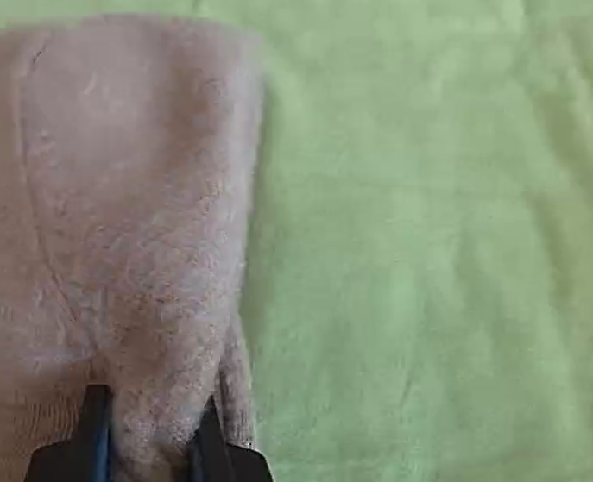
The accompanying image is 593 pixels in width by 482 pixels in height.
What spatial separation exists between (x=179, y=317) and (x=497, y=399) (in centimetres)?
7.9

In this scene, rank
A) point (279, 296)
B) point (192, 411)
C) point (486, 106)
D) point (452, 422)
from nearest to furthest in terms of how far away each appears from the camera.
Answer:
point (192, 411) < point (452, 422) < point (279, 296) < point (486, 106)

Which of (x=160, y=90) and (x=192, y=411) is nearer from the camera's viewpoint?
(x=192, y=411)

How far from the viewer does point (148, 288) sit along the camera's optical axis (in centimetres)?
10.8

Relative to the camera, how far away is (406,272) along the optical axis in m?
0.14

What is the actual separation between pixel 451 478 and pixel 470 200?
0.08 m

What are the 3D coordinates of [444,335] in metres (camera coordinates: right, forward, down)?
(0.039, 0.131, 0.023)

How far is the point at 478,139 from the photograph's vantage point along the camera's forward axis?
163 millimetres

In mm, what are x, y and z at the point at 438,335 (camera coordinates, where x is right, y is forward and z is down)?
(37, 131, 23)

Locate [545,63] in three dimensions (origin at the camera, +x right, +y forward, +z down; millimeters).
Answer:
(97, 175, -64)

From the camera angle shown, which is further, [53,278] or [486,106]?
[486,106]

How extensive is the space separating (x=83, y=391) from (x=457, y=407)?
87 millimetres

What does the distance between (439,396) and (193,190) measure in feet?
0.25

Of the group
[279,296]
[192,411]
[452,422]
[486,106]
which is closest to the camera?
[192,411]

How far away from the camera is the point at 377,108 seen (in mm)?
175

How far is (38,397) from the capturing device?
0.10 m

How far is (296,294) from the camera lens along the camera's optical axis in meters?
0.14

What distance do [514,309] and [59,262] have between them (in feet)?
0.37

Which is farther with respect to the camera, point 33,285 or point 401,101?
point 401,101

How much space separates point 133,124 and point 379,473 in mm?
107

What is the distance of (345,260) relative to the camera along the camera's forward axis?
0.482 ft

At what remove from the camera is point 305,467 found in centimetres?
12.0

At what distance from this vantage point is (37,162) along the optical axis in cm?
12.6
